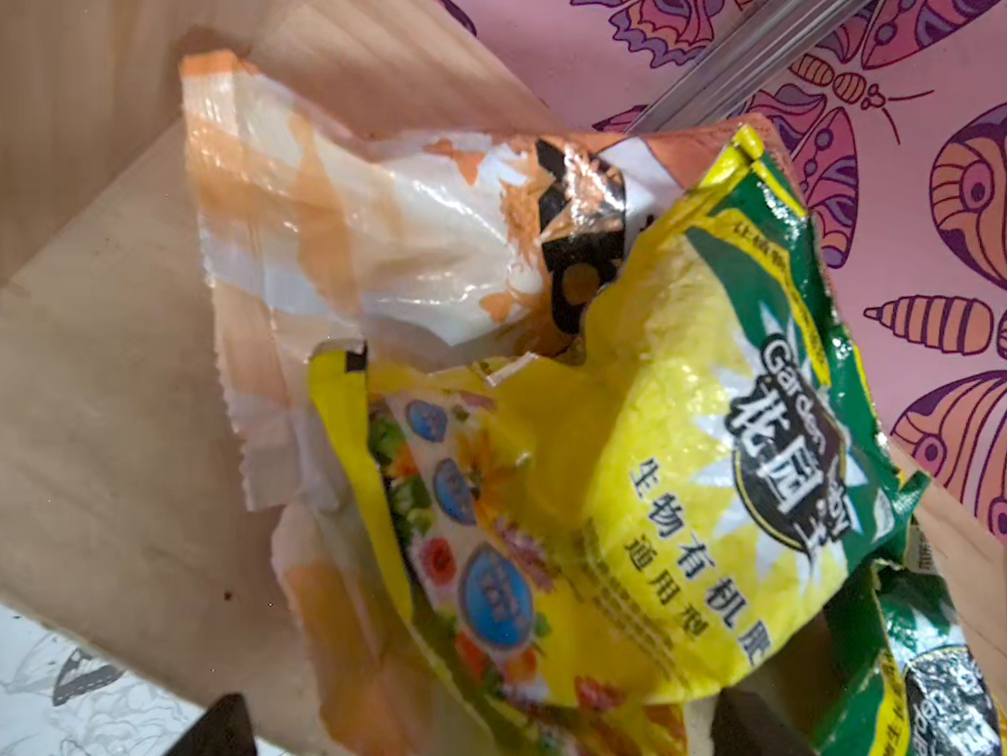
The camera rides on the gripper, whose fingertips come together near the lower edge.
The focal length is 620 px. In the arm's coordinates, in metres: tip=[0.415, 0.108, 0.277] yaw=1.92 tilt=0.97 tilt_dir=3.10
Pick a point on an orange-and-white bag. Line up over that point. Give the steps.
Orange-and-white bag: pixel (386, 236)
Going straight down, the gripper lands at: (466, 727)
Error right in the picture ≈ -0.019 m
Error up in the picture ≈ 0.085 m
Picture right, in the arm's axes = (cos(yaw), sin(yaw)) = (cos(1.92), sin(1.92)) = (-0.342, 0.940)
Picture up, in the arm's axes = (-sin(yaw), cos(yaw)) = (-0.940, -0.342)
Move = error right * picture right + error up * picture up = -0.019 * (-0.342, 0.940) + 0.085 * (-0.940, -0.342) = (-0.073, -0.047) m
New position = tip + move = (0.415, 0.108) + (-0.073, -0.047) = (0.342, 0.061) m
Length of the move = sqrt((-0.073)^2 + (-0.047)^2) = 0.087 m
Already lined up (within 0.02 m)? 0.087 >= 0.02, so no
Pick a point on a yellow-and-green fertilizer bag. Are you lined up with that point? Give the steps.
Yellow-and-green fertilizer bag: pixel (664, 457)
Going straight down, the gripper lands at: (466, 727)
Error right in the picture ≈ 0.030 m
Error up in the picture ≈ 0.042 m
Picture right, in the arm's axes = (cos(yaw), sin(yaw)) = (cos(1.92), sin(1.92)) = (-0.342, 0.940)
Picture up, in the arm's axes = (-sin(yaw), cos(yaw)) = (-0.940, -0.342)
Move = error right * picture right + error up * picture up = 0.030 * (-0.342, 0.940) + 0.042 * (-0.940, -0.342) = (-0.050, 0.014) m
New position = tip + move = (0.415, 0.108) + (-0.050, 0.014) = (0.365, 0.122) m
Length of the move = sqrt((-0.050)^2 + 0.014^2) = 0.052 m
Lined up (within 0.02 m)? 0.052 >= 0.02, so no
